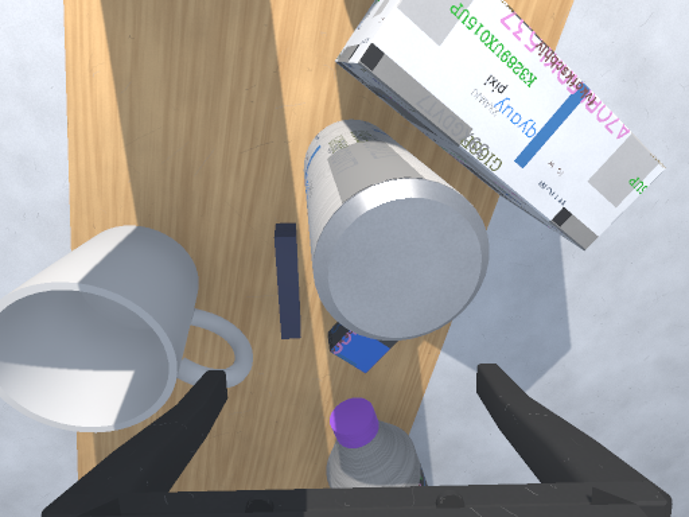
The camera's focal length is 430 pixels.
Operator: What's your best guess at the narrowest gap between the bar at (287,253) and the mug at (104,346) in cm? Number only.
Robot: 2
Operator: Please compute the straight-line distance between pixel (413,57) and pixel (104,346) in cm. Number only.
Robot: 22
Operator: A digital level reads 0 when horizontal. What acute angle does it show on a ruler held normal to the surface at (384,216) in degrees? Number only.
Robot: 90
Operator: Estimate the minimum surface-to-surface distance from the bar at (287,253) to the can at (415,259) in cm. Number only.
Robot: 2
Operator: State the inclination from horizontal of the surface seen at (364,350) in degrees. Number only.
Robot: 0
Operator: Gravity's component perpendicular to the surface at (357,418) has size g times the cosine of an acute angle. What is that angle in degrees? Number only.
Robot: 90
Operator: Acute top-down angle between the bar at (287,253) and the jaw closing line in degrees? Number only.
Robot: 88
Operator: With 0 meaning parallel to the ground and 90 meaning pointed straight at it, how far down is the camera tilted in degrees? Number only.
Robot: 64
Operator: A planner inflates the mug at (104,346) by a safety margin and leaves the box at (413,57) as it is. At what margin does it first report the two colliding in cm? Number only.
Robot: 13
